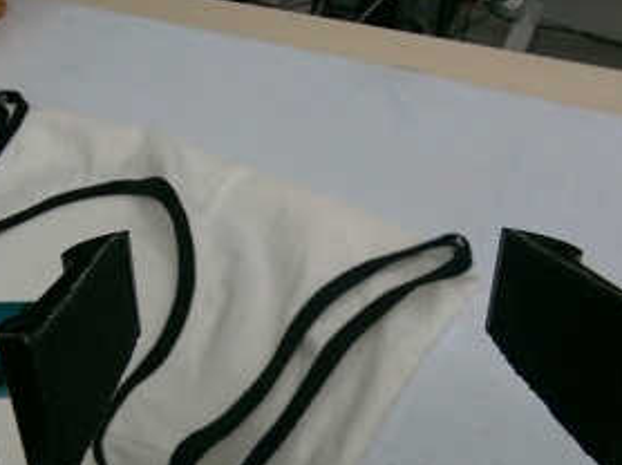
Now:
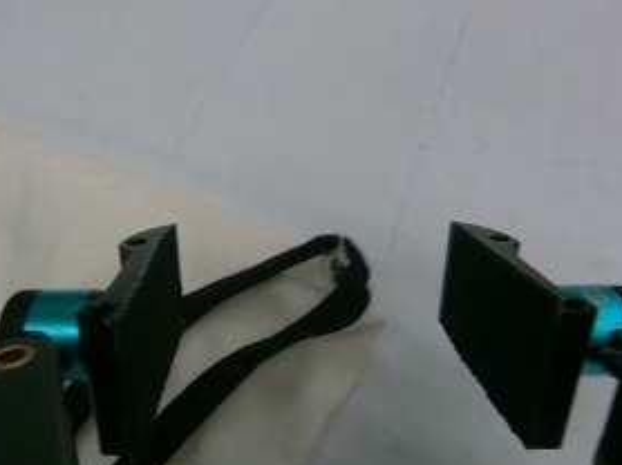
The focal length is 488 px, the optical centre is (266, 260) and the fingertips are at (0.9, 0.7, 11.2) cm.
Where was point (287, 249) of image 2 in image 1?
[422, 240]
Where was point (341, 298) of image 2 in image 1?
[454, 264]
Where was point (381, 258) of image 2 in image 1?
[477, 247]
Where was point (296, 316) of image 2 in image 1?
[427, 272]
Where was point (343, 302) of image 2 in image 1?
[456, 265]
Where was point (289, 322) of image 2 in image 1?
[423, 275]
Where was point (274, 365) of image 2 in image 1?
[413, 293]
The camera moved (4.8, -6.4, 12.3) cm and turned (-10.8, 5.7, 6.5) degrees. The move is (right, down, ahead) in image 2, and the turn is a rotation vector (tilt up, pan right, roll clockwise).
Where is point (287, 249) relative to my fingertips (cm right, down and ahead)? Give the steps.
Same point in image 1: (422, 240)
Lens distortion: small
Corrected for the turn = (422, 240) rotated by (10.8, -5.7, -6.5) degrees = (365, 133)
Parallax in y = 133 - 249 = -116 px
Pixels from centre = 133 - 260 = -127 px
Depth = (focal length · move down - pixels from centre · move ahead) / parallax = (488 · (-6.4) - (-127) · 12.3) / (-116) = (-3123.2 - (-1562.1)) / (-116) = -1561.1 / (-116) = 13.5 cm
Right of the camera = (x - centre x) · depth / focal length = (287 - 266) · 13.5 / 488 = 0.6 cm
Down from the camera = (y - centre y) · depth / focal length = (249 - 260) · 13.5 / 488 = -0.3 cm
From the fingertips = (right, down, depth) - fingertips = (0.6, -0.3, 13.5) - (0.9, 0.7, 11.2) = (-0.3, -1.0, 2.3) cm
Between the fingers? no
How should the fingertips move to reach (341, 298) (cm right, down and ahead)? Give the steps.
Same point in image 1: (454, 264)
Lens distortion: small
Corrected for the turn = (454, 264) rotated by (10.8, -5.7, -6.5) degrees = (397, 154)
Parallax in y = 154 - 298 = -144 px
Pixels from centre = 154 - 260 = -106 px
Depth = (focal length · move down - pixels from centre · move ahead) / parallax = (488 · (-6.4) - (-106) · 12.3) / (-144) = (-3123.2 - (-1303.8)) / (-144) = -1819.4 / (-144) = 12.6 cm
Right of the camera = (x - centre x) · depth / focal length = (341 - 266) · 12.6 / 488 = 1.9 cm
Down from the camera = (y - centre y) · depth / focal length = (298 - 260) · 12.6 / 488 = 1.0 cm
From the fingertips = (right, down, depth) - fingertips = (1.9, 1.0, 12.6) - (0.9, 0.7, 11.2) = (1.0, 0.3, 1.4) cm
Between the fingers? maybe
